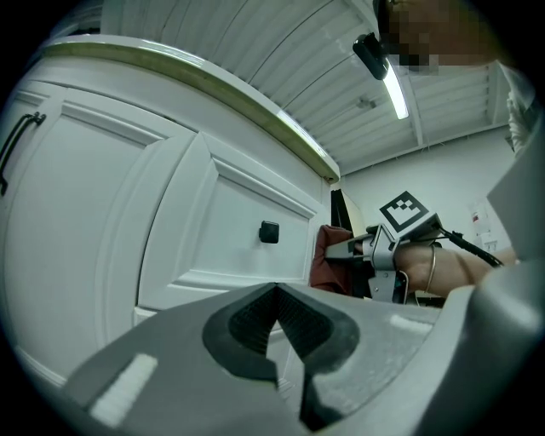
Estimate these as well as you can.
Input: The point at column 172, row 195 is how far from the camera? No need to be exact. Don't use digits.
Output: one hundred twenty-one millimetres
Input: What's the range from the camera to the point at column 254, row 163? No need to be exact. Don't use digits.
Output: one hundred ninety-four millimetres
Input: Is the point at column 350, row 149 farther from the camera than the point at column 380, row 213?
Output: yes
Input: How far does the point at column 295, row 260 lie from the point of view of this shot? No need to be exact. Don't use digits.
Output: two hundred twenty-seven millimetres
